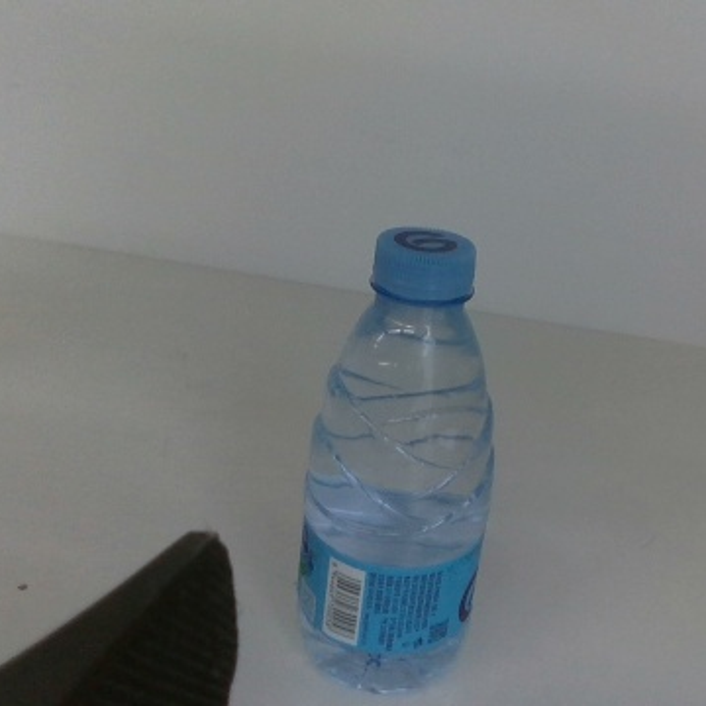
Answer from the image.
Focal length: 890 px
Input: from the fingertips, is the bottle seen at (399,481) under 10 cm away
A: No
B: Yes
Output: A
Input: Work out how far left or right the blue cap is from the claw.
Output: left by 1.7 cm
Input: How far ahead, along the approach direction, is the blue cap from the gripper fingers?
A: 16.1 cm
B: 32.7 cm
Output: A
